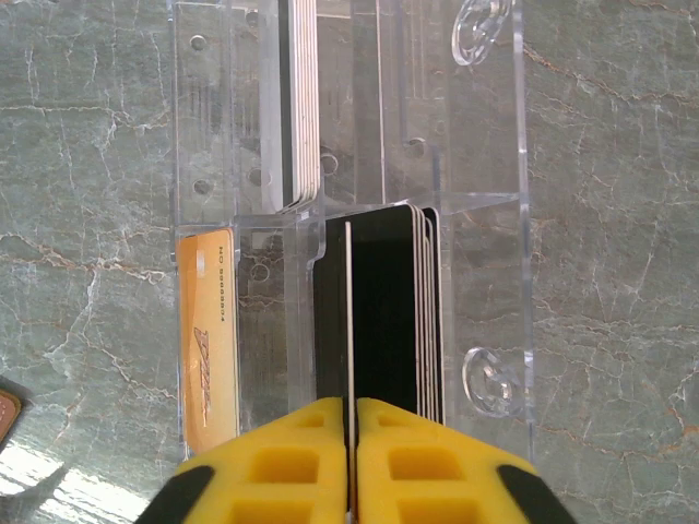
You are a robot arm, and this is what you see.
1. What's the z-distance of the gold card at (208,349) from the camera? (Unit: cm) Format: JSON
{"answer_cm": 14.9}
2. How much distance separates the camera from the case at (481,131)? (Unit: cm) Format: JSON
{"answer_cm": 20.4}
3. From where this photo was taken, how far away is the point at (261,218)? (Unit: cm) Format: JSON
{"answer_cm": 18.4}
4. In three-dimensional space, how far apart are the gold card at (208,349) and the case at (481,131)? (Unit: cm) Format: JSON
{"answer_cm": 15.6}
